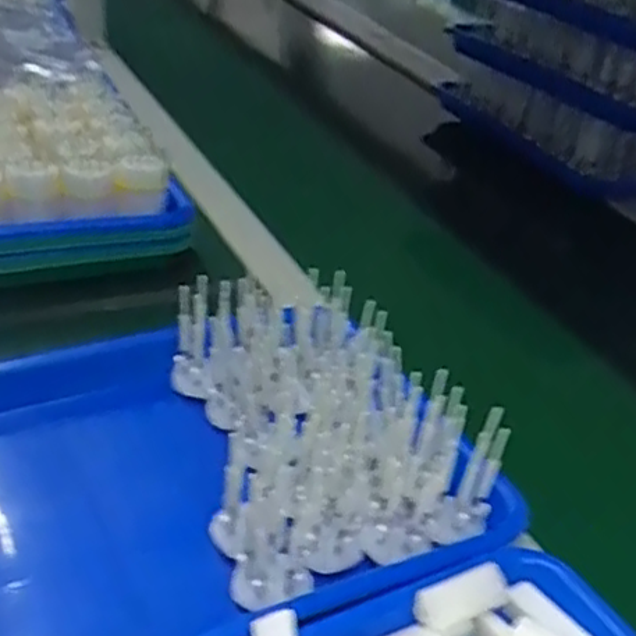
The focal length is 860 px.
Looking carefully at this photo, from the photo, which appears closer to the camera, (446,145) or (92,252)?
(92,252)

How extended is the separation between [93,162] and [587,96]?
56.2 centimetres

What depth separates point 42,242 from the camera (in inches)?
25.33

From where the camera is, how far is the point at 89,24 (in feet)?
4.18

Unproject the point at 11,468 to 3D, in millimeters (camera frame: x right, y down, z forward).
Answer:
(-183, 90, 514)

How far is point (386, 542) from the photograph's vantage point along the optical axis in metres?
0.45

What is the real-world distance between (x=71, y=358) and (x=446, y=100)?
76.2 cm

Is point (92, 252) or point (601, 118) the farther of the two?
point (601, 118)

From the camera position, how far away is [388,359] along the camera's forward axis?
51.8 centimetres

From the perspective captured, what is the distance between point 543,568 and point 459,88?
84.6 cm

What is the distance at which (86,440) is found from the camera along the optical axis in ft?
1.71

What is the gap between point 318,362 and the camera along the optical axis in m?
0.56

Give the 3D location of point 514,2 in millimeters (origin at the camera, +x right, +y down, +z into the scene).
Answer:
(232, -372, 1033)

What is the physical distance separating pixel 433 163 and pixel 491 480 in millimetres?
821

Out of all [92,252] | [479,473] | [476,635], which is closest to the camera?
[476,635]

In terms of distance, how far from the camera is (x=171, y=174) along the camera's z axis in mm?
673

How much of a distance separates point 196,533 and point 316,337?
6.36 inches

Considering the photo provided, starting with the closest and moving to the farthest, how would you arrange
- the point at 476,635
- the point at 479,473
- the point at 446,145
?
the point at 476,635
the point at 479,473
the point at 446,145

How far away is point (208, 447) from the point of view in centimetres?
52.4

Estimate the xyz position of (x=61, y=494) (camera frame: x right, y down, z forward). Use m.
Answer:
(-0.145, 0.101, 0.485)

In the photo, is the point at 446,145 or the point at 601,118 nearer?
the point at 601,118

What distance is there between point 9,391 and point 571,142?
0.70 m

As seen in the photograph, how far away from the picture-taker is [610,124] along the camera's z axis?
0.93 m
